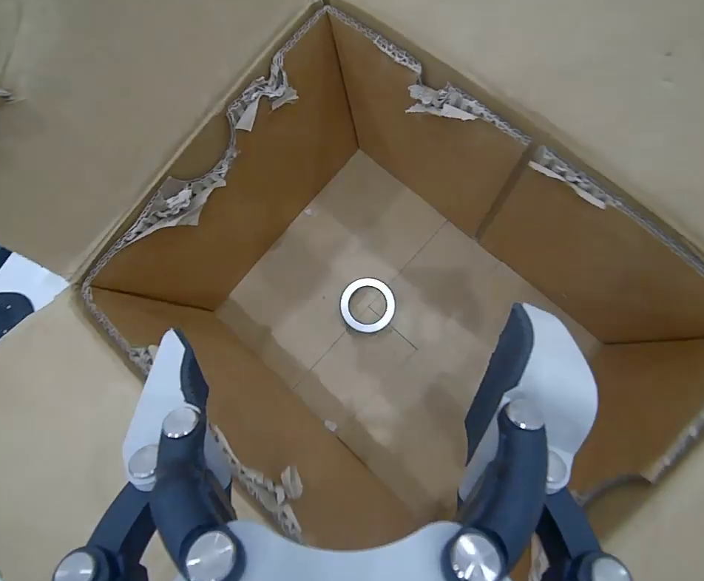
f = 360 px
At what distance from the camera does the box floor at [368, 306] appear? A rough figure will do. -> Seen from the camera, the box floor at [368, 306] lies at a depth of 340 mm.
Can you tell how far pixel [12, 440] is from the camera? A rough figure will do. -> From the lens, pixel [12, 440] is about 187 mm away.
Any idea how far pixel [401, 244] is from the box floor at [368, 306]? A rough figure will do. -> The estimated distance from the box floor at [368, 306] to pixel [401, 244] is 67 mm.
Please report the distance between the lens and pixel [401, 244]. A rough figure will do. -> The distance from the camera to pixel [401, 244] is 343 mm.
